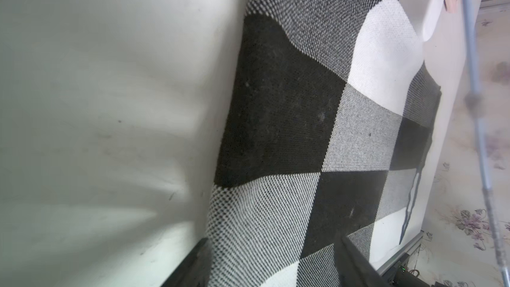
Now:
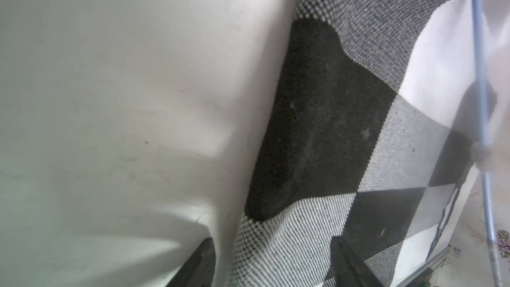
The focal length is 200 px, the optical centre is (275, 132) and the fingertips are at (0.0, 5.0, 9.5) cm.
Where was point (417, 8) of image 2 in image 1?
[353, 10]
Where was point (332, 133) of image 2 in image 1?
[289, 114]
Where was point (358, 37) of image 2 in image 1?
[304, 32]
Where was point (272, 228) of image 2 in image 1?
[240, 195]
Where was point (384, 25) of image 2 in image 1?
[326, 23]
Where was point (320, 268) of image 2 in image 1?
[294, 245]
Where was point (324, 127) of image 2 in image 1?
[280, 106]
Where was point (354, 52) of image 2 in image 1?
[301, 45]
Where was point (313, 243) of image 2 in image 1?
[284, 219]
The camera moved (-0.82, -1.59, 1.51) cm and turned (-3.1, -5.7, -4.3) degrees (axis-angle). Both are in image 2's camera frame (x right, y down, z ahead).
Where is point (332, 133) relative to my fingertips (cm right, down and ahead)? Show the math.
In image 1: (289, 114)
Lens distortion: small
With the camera's turn undone = (289, 114) rotated by (3.1, 5.7, 4.3) degrees = (311, 105)
Parallax in y = 105 − 133 = -28 px
Pixels from centre = 105 − 132 = -27 px
Depth = (focal length × move down − pixels from centre × move ahead) ÷ parallax = (200 × (-1.59) − (-27) × 1.51) ÷ (-28) = (-318 − (-40.77)) ÷ (-28) = -277.23 ÷ (-28) = 9.9 cm
Right of the camera = (x − centre x) × depth ÷ focal length = (332 − 275) × 9.9 ÷ 200 = 2.8 cm
Down from the camera = (y − centre y) × depth ÷ focal length = (133 − 132) × 9.9 ÷ 200 = 0.0 cm
From the fingertips = (right, down, depth) − fingertips = (2.8, 0.0, 9.9) − (0.0, 5.0, 9.5) = (2.8, -5.0, 0.4) cm
Between the fingers? no
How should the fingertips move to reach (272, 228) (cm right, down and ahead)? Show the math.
In image 1: (240, 195)
Lens distortion: small
With the camera's turn undone = (240, 195) rotated by (3.1, 5.7, 4.3) degrees = (257, 181)
Parallax in y = 181 − 228 = -47 px
Pixels from centre = 181 − 132 = 49 px
Depth = (focal length × move down − pixels from centre × move ahead) ÷ parallax = (200 × (-1.59) − 49 × 1.51) ÷ (-47) = (-318 − 73.99) ÷ (-47) = -391.99 ÷ (-47) = 8.3 cm
Right of the camera ≈ -0.1 cm
Down from the camera ≈ 3.7 cm
From the fingertips = (right, down, depth) − fingertips = (-0.1, 3.7, 8.3) − (0.0, 5.0, 9.5) = (-0.1, -1.3, -1.2) cm
Between the fingers? maybe
